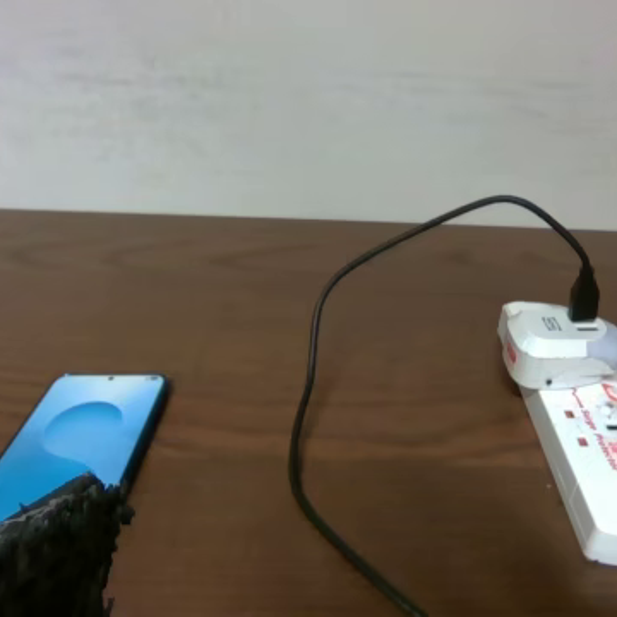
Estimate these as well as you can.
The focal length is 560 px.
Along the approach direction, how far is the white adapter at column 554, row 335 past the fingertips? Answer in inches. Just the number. 8.7
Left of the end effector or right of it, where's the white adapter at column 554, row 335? right
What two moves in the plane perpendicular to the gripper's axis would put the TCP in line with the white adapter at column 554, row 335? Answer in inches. right by 4.3, then down by 3.2
